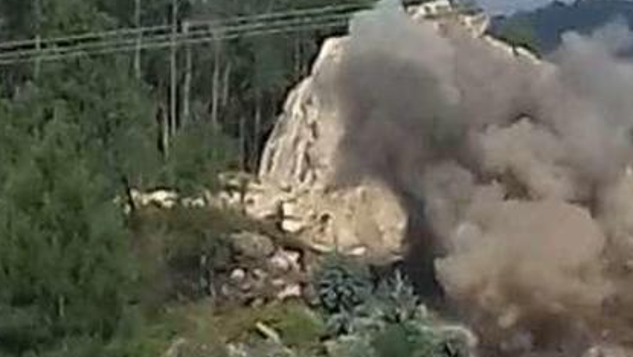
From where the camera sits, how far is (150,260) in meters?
76.2

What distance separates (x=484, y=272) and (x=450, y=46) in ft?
16.9

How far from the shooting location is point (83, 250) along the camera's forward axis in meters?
59.1

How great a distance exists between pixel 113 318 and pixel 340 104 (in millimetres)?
7305

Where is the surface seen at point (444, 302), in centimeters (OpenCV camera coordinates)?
(308, 299, 6184)

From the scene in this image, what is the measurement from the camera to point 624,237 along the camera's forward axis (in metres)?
57.1

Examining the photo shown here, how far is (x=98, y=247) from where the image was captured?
195 feet

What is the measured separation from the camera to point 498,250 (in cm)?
5654

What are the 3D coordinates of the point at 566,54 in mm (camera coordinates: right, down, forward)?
(5570, -2770, 57234)

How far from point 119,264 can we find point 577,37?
470 inches

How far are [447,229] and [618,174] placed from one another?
4123mm

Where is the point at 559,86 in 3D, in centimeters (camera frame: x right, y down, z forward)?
(537, -205, 5692)

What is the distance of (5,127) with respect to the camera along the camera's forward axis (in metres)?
69.1

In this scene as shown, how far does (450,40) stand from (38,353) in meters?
11.5

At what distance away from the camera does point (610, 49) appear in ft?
189

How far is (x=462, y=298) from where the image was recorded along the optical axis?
5858 cm

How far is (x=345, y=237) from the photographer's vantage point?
77745 millimetres

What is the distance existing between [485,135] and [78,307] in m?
9.98
